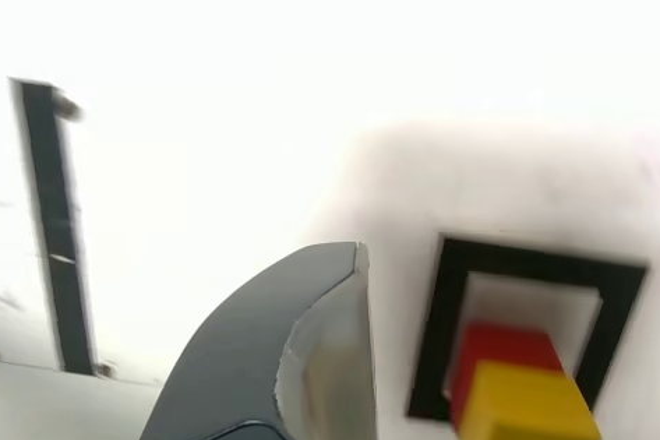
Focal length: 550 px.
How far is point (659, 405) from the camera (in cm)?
27.9
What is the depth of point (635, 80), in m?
0.212
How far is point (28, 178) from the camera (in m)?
0.249
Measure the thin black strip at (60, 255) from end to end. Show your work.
Physical size ≈ 14.8 cm
Edges: (32, 83), (79, 372)
Apparent size = √((79 − 32)² + (372 − 83)²) = 293 px
